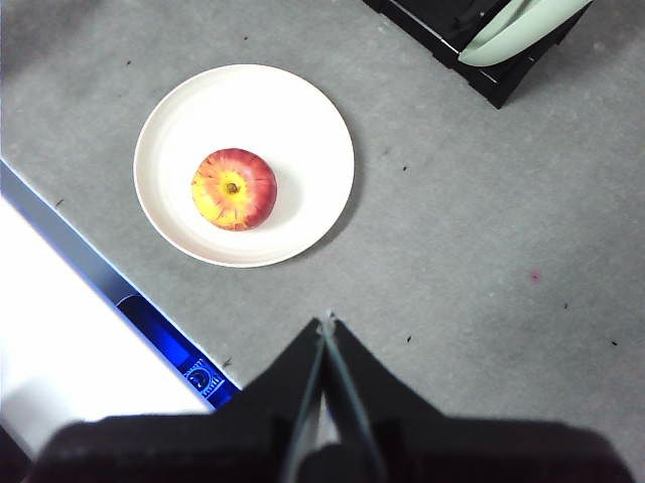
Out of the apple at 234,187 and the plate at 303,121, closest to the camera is the apple.
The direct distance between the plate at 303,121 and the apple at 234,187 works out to 116 mm.
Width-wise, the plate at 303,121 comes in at 201 mm.
